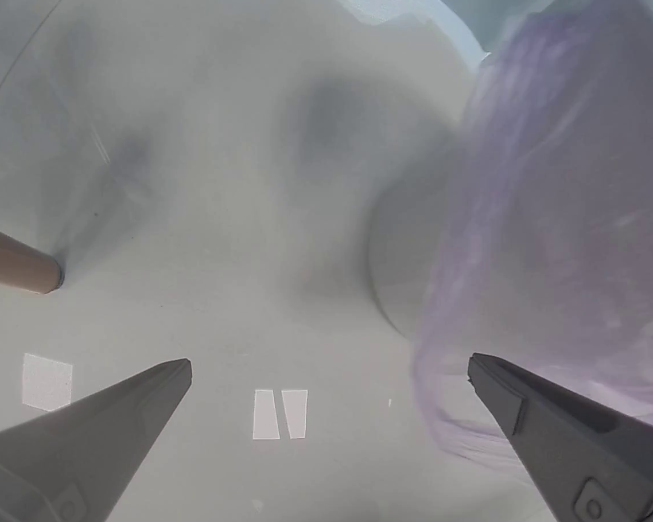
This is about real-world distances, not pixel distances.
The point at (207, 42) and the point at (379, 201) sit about 24.1 centimeters from each other.
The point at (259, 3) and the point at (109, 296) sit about 34.7 centimeters from each other.
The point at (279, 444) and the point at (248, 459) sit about 2.7 centimeters from each other.
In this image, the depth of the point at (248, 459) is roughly 20.3 centimeters.
